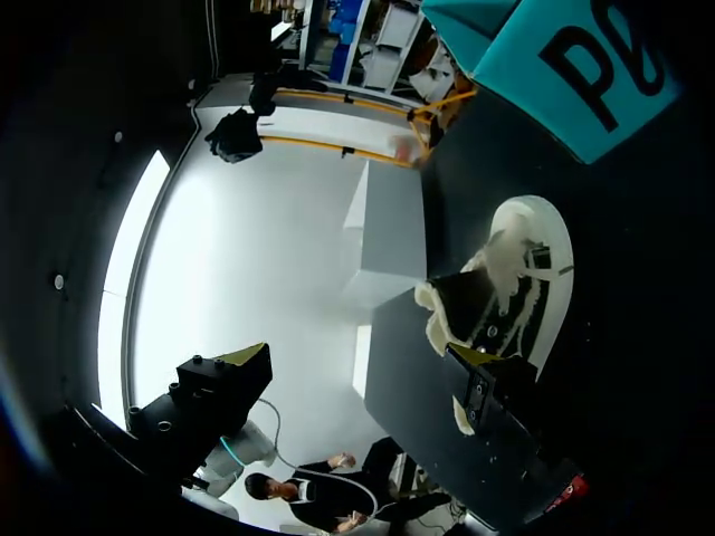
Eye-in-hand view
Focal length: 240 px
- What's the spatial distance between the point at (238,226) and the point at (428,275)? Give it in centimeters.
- About 169.6 centimeters apart.
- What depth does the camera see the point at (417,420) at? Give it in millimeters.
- It's roughly 377 millimeters from the lens.
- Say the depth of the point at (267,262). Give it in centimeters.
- 169.3 centimeters, roughly.
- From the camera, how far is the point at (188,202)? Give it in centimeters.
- I'd say 167.0 centimeters.
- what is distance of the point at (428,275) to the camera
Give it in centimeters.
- It's 46.4 centimeters away.
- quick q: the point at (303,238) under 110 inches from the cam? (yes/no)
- Yes.
